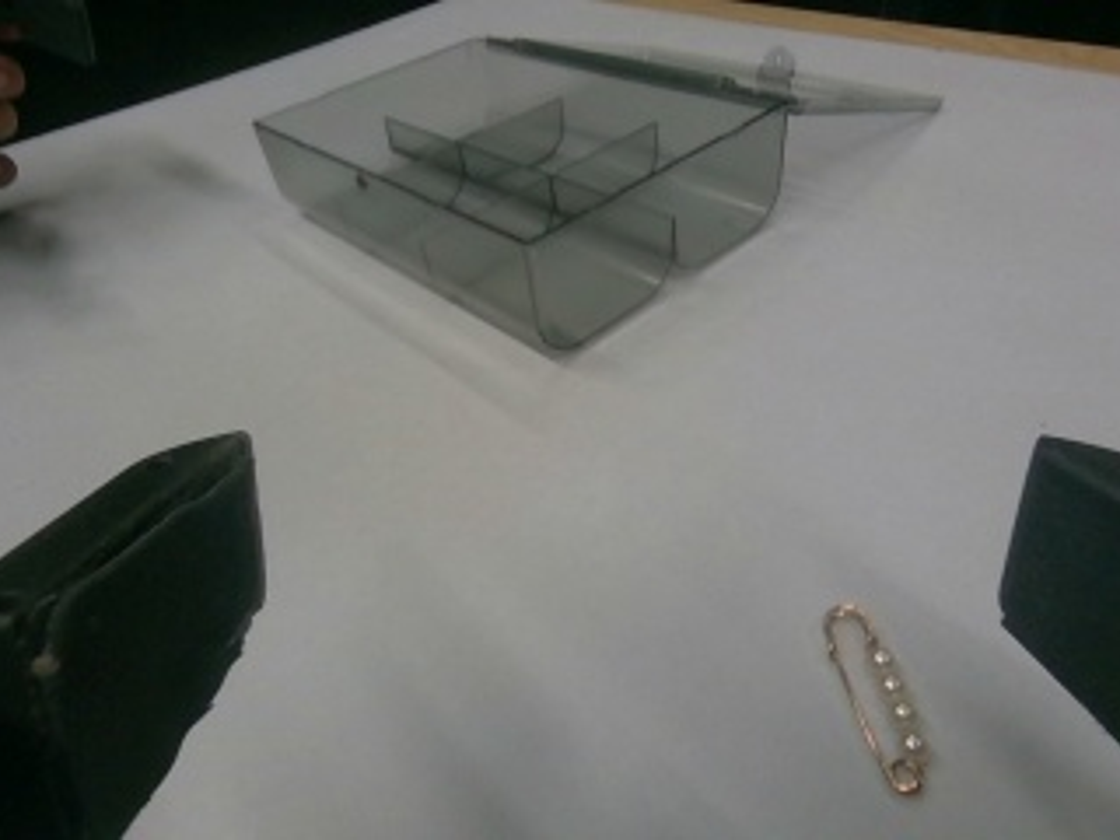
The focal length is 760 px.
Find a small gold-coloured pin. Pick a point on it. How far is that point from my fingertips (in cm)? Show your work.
Where the fingertips would meet: at (611, 464), depth ≈ 11.2 cm
Small gold-coloured pin: at (901, 768), depth ≈ 14.1 cm
Forward = object depth - fingertip depth = 14.1 - 11.2 = 2.9 cm
Right of the fingertips ≈ 5.6 cm
Down from the fingertips ≈ 5.9 cm
Straight-line distance = sqrt(forward^2 + right^2 + down^2) = sqrt(2.9^2 + 5.6^2 + 5.9^2) = 8.6 cm
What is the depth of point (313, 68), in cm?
52.9
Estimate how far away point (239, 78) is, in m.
0.533
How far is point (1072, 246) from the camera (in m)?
0.256
